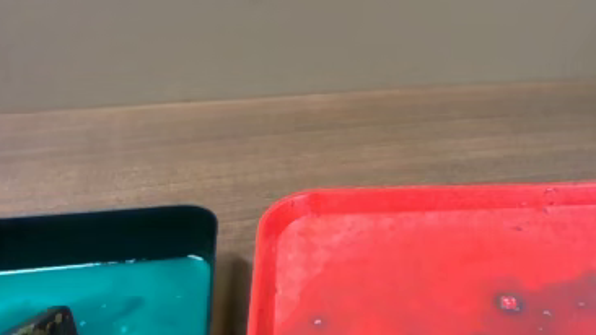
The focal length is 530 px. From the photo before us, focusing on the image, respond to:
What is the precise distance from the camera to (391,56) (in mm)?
620

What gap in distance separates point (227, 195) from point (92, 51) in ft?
0.830

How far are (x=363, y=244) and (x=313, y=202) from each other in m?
0.056

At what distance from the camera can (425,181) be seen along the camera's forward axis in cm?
45.9

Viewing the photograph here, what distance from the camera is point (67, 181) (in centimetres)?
47.8

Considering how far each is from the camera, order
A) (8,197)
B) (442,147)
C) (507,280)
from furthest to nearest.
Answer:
(442,147) > (8,197) > (507,280)

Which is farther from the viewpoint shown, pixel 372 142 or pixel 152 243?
pixel 372 142

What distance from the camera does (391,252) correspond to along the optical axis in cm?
37.4

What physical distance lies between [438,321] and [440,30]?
1.306 feet

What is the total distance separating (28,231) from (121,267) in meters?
0.062

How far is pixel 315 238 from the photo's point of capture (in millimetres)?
392

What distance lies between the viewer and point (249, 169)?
484 mm

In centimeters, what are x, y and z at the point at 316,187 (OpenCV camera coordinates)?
(1.7, 1.7, 45.4)

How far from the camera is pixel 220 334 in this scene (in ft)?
1.059

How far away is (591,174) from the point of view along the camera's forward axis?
1.504 ft

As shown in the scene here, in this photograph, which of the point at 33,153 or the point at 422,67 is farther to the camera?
the point at 422,67

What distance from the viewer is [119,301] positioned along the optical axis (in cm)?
34.4

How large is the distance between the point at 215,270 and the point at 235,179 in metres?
0.121

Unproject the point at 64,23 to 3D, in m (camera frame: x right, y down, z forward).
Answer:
(-0.239, -0.149, 0.561)

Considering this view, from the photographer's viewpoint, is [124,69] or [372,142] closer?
[372,142]

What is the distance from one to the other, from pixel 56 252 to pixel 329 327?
0.190 m

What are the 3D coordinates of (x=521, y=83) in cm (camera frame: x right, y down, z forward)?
(28.5, -10.7, 64.6)

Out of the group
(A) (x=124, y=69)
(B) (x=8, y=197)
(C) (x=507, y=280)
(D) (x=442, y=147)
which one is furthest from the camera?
(A) (x=124, y=69)
